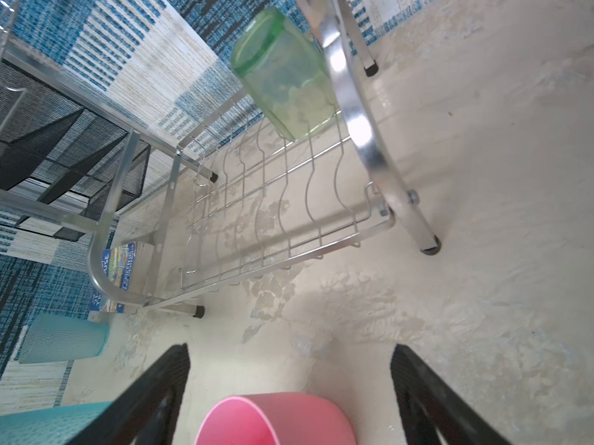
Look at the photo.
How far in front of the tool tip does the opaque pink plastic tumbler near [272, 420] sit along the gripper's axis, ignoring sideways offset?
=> 0.6 in
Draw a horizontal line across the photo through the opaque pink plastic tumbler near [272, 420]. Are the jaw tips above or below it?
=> above
